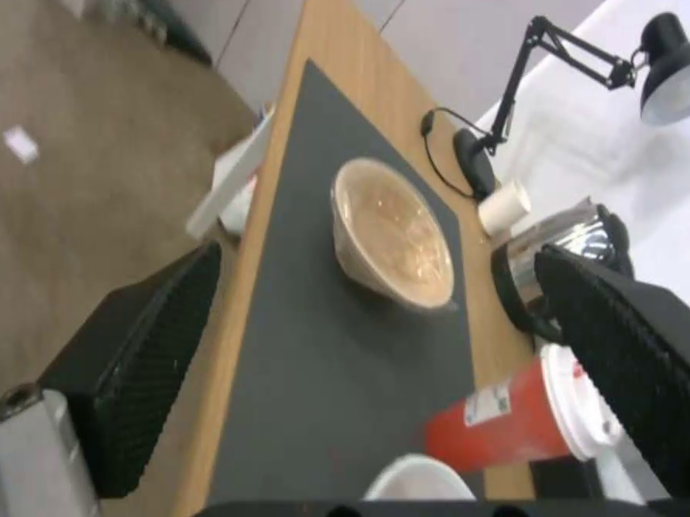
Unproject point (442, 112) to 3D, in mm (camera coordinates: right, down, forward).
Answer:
(247, -278, 943)

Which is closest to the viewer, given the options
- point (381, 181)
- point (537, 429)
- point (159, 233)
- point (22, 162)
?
point (537, 429)

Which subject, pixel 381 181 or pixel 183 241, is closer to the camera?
pixel 381 181

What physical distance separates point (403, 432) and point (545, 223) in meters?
0.507

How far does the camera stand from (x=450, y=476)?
0.352 metres

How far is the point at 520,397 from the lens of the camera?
39.0 cm

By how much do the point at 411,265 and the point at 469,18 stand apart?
0.882 meters

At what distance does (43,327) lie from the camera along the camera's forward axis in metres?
0.931

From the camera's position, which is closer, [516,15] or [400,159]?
[400,159]

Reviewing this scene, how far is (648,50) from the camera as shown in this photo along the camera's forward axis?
0.643 meters

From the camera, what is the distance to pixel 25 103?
104.7 cm

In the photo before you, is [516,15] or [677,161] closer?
[677,161]

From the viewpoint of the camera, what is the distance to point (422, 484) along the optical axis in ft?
1.166

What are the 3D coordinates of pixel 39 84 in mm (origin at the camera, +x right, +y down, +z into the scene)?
(-895, -383, 1089)

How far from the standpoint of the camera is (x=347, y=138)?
60.1 centimetres

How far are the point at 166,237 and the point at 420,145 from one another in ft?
2.869

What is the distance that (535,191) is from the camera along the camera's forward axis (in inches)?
39.28

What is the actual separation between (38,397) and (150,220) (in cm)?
128.8

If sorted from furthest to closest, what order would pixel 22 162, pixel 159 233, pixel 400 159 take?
pixel 159 233 > pixel 22 162 > pixel 400 159

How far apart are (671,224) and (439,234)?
0.511 metres

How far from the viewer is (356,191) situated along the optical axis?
486 mm

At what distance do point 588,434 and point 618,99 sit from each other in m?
0.799

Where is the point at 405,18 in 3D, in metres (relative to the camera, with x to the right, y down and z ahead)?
(0.198, -0.591, 1.217)
